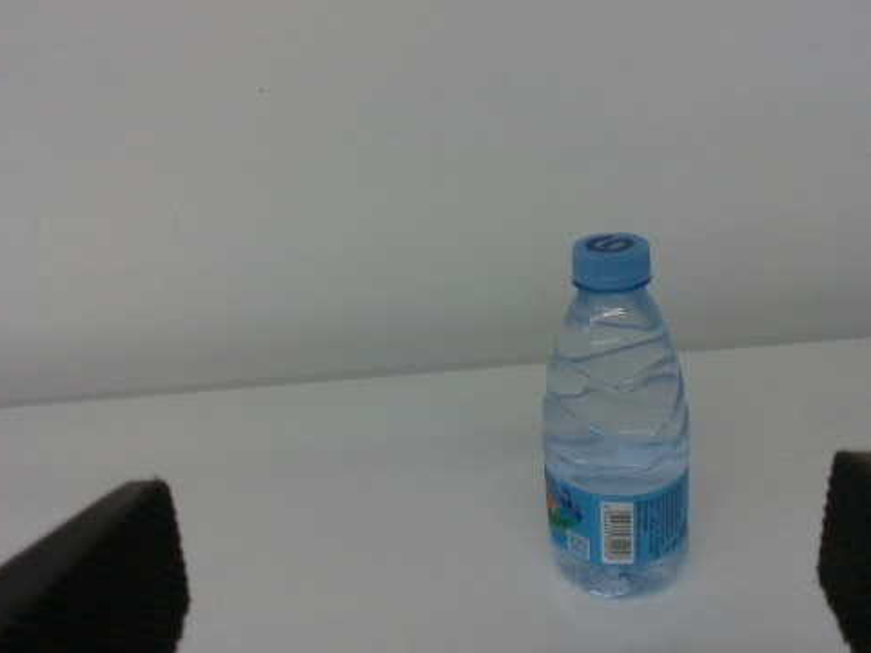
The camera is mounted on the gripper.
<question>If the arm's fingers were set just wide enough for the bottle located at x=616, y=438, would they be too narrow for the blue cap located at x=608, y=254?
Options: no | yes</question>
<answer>no</answer>
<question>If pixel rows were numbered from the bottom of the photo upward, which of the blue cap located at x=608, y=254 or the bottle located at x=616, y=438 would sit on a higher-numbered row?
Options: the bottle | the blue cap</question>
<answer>the blue cap</answer>
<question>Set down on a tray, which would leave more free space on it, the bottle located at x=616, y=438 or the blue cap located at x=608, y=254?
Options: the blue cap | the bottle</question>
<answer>the blue cap</answer>
